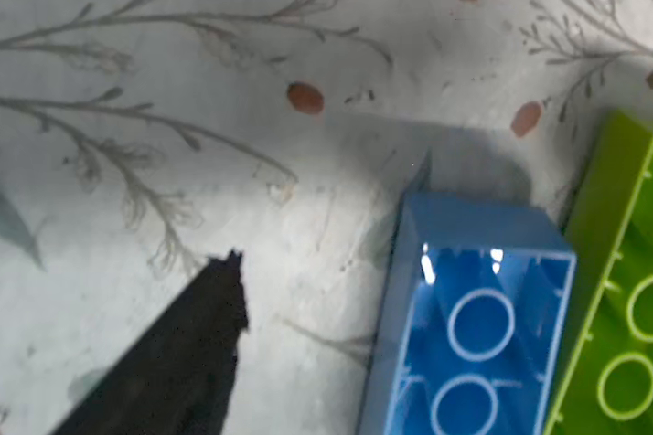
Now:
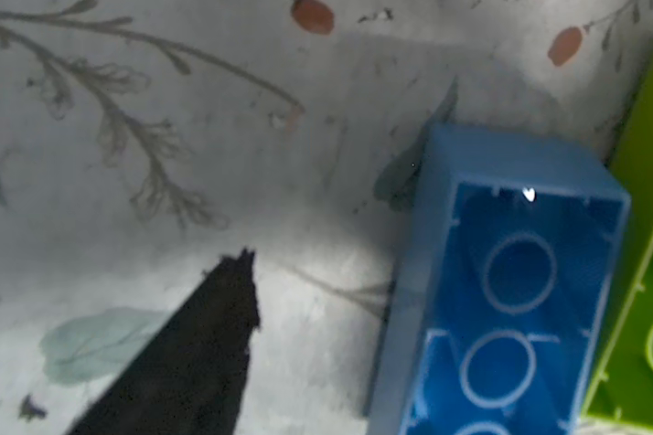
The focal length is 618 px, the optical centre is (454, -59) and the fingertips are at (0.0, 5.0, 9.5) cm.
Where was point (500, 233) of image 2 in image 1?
[464, 289]
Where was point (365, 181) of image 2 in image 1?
[351, 243]
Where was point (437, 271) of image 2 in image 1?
[409, 323]
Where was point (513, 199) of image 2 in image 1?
[475, 259]
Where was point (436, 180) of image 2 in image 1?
[409, 242]
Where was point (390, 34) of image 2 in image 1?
[371, 112]
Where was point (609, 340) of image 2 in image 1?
[561, 384]
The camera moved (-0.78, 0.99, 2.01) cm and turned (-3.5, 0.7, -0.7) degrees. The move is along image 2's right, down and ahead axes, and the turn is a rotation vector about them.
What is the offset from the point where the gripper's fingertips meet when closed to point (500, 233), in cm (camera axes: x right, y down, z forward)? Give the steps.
In image 1: (464, 289)
Lens distortion: small
Without the rotation = (464, 289) rotated by (3.5, -0.7, 0.7) degrees = (452, 241)
Parallax in x = 452 − 500 = -48 px
Pixels from centre = 452 − 454 = -2 px
Depth = (focal length × move right − pixels from centre × move ahead) ÷ parallax = (618 × (-0.78) − (-2) × 2.01) ÷ (-48) = (-482.04 − (-4.02)) ÷ (-48) = -478.02 ÷ (-48) = 10.0 cm
Right of the camera ≈ 0.7 cm
Down from the camera ≈ 4.4 cm
From the fingertips = (right, down, depth) − fingertips = (0.7, 4.4, 10.0) − (0.0, 5.0, 9.5) = (0.7, -0.6, 0.5) cm
If I closed now, would that point be between the fingertips? maybe
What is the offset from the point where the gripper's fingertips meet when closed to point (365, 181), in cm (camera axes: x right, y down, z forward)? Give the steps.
In image 1: (351, 243)
Lens distortion: small
Without the rotation = (351, 243) rotated by (3.5, -0.7, 0.7) degrees = (343, 197)
Parallax in x = 343 − 365 = -22 px
Pixels from centre = 343 − 454 = -111 px
Depth = (focal length × move right − pixels from centre × move ahead) ÷ parallax = (618 × (-0.78) − (-111) × 2.01) ÷ (-22) = (-482.04 − (-223.11)) ÷ (-22) = -258.93 ÷ (-22) = 11.8 cm
Right of the camera ≈ -1.7 cm
Down from the camera ≈ 4.3 cm
From the fingertips = (right, down, depth) − fingertips = (-1.7, 4.3, 11.8) − (0.0, 5.0, 9.5) = (-1.7, -0.7, 2.3) cm
If I closed now, would that point be between the fingertips? no
